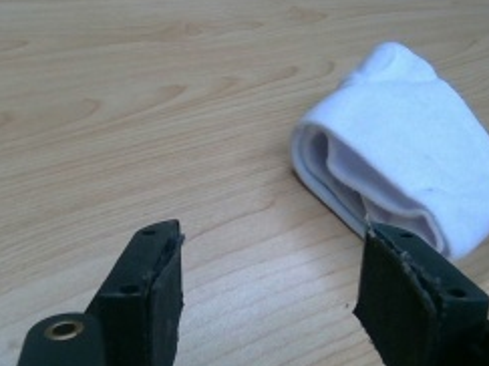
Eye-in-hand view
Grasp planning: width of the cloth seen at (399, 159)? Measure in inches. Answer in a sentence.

Side to side, the width of the cloth seen at (399, 159) is about 3.6 in.

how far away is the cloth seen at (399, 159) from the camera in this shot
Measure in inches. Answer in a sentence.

The cloth seen at (399, 159) has a depth from the camera of 7.1 in.

